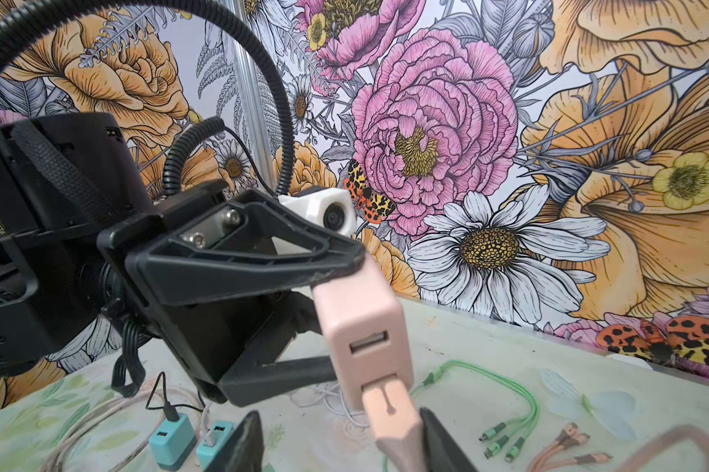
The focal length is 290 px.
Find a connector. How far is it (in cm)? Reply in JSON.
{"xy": [390, 412], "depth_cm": 8.8}
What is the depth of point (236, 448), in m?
0.075
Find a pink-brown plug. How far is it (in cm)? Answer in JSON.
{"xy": [358, 328], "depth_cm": 8.8}
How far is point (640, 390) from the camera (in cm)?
39.4
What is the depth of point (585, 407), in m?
0.382
